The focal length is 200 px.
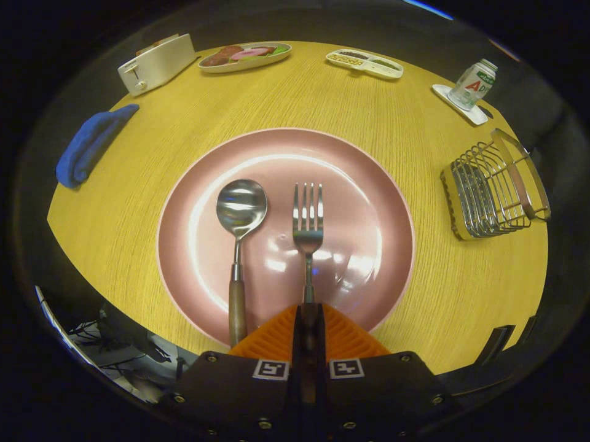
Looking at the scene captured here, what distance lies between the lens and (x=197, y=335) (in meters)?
0.14

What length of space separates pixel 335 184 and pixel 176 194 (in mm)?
140

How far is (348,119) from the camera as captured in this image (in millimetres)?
211

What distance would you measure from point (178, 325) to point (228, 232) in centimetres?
11.8

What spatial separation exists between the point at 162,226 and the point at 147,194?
0.283ft

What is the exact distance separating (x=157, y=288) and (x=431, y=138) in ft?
1.27

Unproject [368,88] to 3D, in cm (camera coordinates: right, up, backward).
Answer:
(11.0, 24.6, -23.9)

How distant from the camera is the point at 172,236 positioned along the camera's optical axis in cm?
14.8

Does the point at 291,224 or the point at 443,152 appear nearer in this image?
the point at 291,224

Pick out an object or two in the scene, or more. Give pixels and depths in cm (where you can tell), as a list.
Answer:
- round wooden desk [343,110]: 21.6 cm
- glossy round pink plate [369,202]: 16.8 cm
- blue cloth [93,144]
- wooden-handled steel spoon [239,233]: 15.6 cm
- coaster [477,117]
- divided tray [364,63]

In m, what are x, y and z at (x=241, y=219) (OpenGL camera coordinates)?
(-0.042, 0.002, -0.156)

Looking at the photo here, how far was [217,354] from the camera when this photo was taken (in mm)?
64

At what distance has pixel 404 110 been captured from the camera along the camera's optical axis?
0.735 ft

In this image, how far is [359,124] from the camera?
0.685 ft

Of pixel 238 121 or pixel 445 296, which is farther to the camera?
pixel 238 121

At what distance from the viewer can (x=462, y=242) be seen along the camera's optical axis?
0.17 metres

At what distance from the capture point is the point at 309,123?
0.21m
